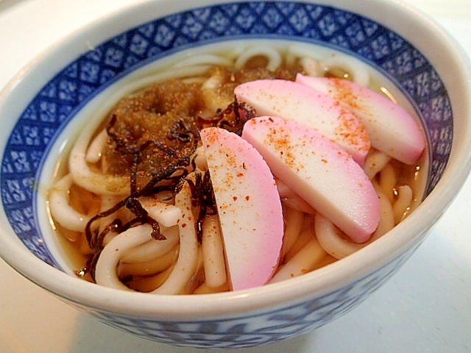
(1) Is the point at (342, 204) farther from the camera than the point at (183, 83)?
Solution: No
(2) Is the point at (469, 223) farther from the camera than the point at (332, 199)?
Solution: Yes
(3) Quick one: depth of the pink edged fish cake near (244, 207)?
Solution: 22.3 centimeters
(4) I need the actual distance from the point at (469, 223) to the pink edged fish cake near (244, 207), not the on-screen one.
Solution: 8.9 centimeters
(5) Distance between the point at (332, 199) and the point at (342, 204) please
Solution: 0.3 centimeters
